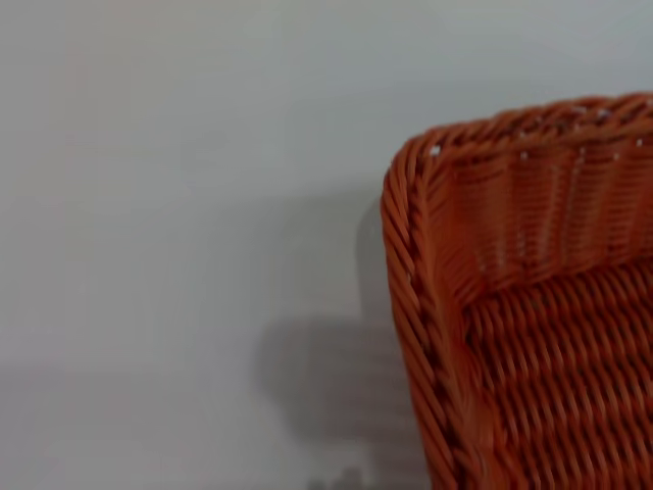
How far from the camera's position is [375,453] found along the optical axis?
33.2cm

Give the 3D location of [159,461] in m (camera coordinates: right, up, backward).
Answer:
(-0.084, -0.113, -0.330)

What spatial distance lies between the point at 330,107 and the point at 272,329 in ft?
0.543

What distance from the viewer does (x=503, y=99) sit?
0.435 m

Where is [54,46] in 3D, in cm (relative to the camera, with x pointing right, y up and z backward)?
(-19.4, 14.8, -46.0)

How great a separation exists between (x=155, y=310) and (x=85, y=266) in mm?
54

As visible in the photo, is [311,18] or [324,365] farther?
[311,18]

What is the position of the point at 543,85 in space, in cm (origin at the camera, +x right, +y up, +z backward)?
(15.7, 11.4, -44.0)

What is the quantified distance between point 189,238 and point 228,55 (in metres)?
0.152

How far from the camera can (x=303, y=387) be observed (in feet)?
1.117

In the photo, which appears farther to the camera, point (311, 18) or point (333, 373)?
point (311, 18)

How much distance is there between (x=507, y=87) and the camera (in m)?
0.440

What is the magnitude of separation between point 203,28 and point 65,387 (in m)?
0.277

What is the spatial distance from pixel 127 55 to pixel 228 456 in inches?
11.58

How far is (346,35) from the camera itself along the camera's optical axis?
465mm

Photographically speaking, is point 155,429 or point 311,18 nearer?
point 155,429

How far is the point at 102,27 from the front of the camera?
46.9 cm

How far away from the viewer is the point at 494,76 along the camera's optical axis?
44.6 cm

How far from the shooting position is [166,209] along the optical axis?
0.394 meters

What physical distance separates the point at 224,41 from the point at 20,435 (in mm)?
296

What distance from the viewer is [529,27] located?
46.7 cm
